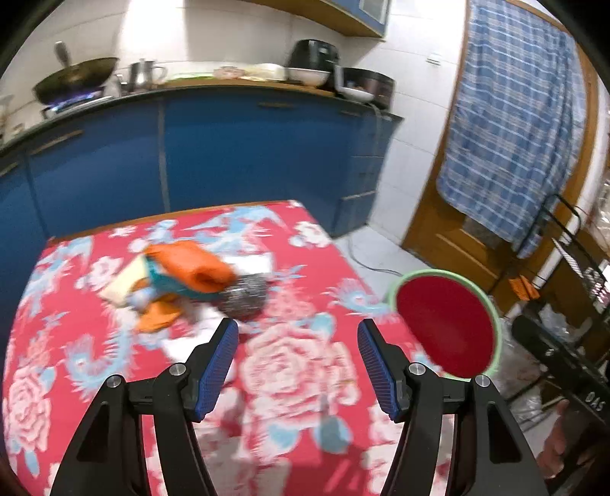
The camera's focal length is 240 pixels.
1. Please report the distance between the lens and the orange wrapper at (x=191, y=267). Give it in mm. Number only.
182
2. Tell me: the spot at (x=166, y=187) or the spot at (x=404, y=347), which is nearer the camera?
spot at (x=404, y=347)
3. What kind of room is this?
A kitchen.
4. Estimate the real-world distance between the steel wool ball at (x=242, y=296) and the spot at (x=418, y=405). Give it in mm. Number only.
200
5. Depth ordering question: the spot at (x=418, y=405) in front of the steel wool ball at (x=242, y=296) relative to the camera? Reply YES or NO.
YES
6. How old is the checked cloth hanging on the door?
I can't tell its age from the photo.
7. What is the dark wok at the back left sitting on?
The wok is sitting on a lit gas stove.
